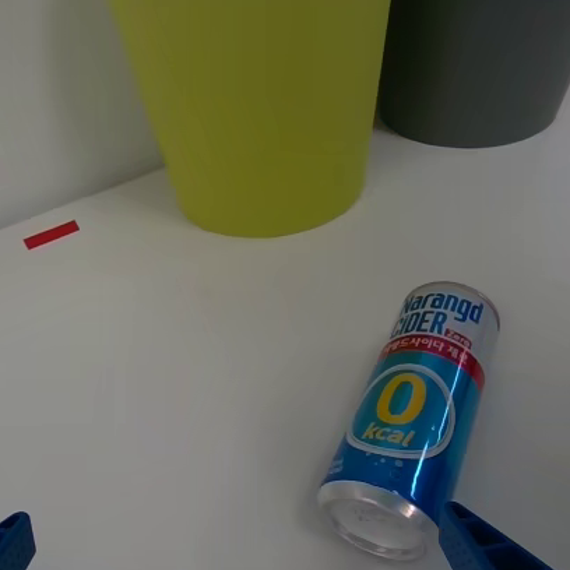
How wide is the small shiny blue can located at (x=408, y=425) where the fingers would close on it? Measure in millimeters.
48 mm.

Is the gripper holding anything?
No, the gripper is open and empty.

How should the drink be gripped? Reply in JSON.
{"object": "drink can", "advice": "grip gently across its sides to avoid denting it or letting it roll"}

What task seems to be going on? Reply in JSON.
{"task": "picking up a drink can, perhaps to put it in a bin"}

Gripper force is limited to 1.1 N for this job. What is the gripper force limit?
1.1 N

